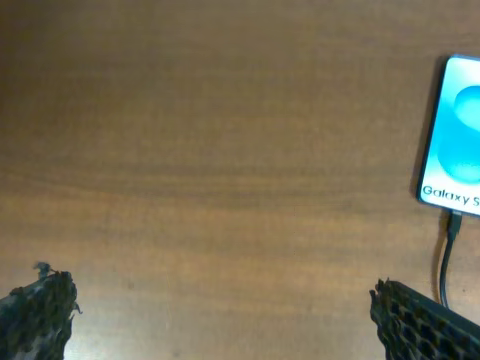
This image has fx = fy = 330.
If the gripper were to line up with the phone at [466, 170], would it shift left or right? -> right
Ignoring left-right and up-down, how far ahead of the fingers along the gripper's pointing direction is the phone at [466, 170]? Report lengths in millimeters. -> about 216mm
